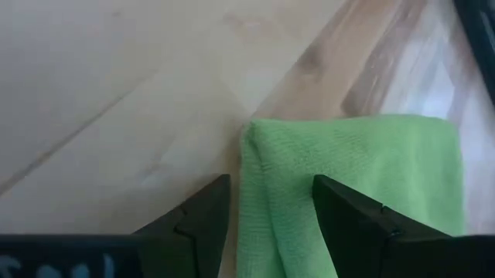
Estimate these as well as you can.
| the towel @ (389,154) distance along gripper axis | 4.7 centimeters |
| the towel left/right of gripper | right |
